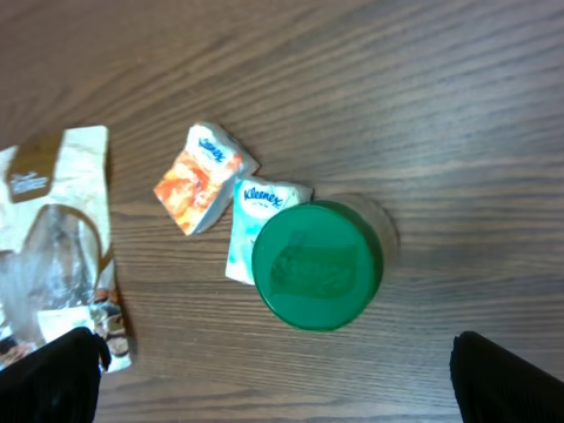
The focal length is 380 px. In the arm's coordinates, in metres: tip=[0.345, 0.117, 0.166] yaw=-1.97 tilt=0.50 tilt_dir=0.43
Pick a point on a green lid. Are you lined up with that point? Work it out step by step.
Green lid: pixel (317, 257)
Where the gripper would land: (358, 264)
Gap right in the image: about -0.021 m
Gap up in the image: about 0.002 m
Image right, in the arm's axes = (cos(yaw), sin(yaw)) = (cos(-1.97), sin(-1.97)) = (-0.389, -0.921)
Image up, in the arm's axes = (-sin(yaw), cos(yaw)) = (0.921, -0.389)
Move = gap right * image right + gap up * image up = -0.021 * (-0.389, -0.921) + 0.002 * (0.921, -0.389) = (0.010, 0.019) m
Target = tip + move = (0.345, 0.117) + (0.010, 0.019) = (0.355, 0.136) m
Length of the move = sqrt(0.010^2 + 0.019^2) = 0.021 m
Lined up (within 0.02 m)? 0.021 >= 0.02, so no
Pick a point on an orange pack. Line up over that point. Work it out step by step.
Orange pack: pixel (213, 160)
Where the gripper would land: (358, 264)
Gap right in the image: about -0.115 m
Gap up in the image: about 0.052 m
Image right, in the arm's axes = (cos(yaw), sin(yaw)) = (cos(-1.97), sin(-1.97)) = (-0.389, -0.921)
Image up, in the arm's axes = (-sin(yaw), cos(yaw)) = (0.921, -0.389)
Move = gap right * image right + gap up * image up = -0.115 * (-0.389, -0.921) + 0.052 * (0.921, -0.389) = (0.093, 0.086) m
Target = tip + move = (0.345, 0.117) + (0.093, 0.086) = (0.438, 0.203) m
Length of the move = sqrt(0.093^2 + 0.086^2) = 0.127 m
Already lined up (within 0.02 m)? 0.127 >= 0.02, so no
